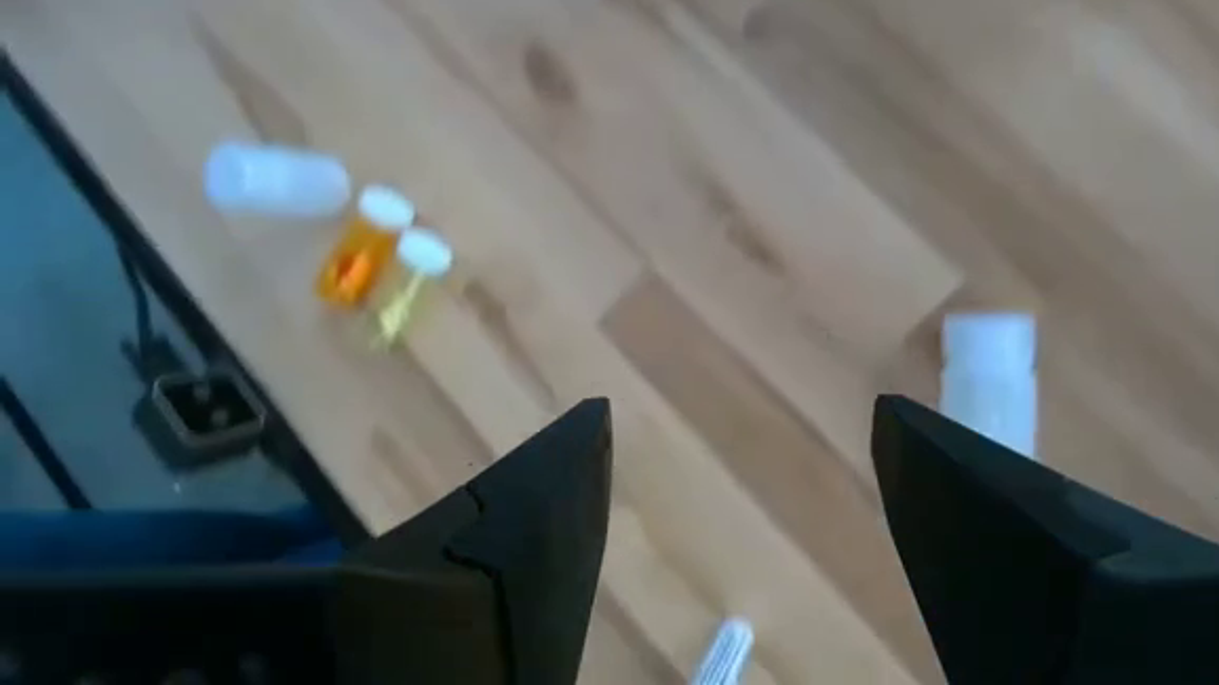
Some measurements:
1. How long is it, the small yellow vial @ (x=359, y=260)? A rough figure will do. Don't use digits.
Seven centimetres
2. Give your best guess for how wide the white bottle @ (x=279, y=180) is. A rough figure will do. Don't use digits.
Three centimetres
